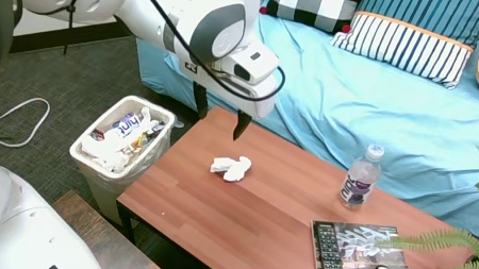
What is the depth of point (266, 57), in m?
0.663
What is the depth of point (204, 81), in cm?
76.0
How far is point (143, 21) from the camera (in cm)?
58.8
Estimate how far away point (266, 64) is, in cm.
65.5
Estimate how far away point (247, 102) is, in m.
0.704
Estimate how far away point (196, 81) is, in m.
0.792
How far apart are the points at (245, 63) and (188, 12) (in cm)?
14.6
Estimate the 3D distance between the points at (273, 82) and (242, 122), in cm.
11.0
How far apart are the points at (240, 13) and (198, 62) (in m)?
0.087
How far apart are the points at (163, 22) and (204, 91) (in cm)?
25.3
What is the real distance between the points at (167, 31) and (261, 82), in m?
0.186
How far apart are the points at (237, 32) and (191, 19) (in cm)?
7.7
